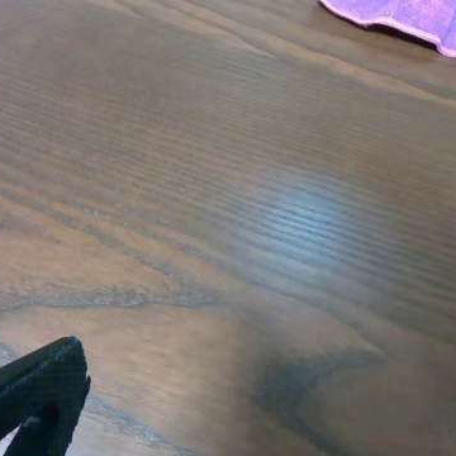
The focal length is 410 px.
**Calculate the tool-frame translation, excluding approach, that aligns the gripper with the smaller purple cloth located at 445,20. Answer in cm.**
11.9 cm to the right; 8.4 cm up

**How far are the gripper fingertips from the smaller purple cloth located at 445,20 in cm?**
roughly 30.4 cm

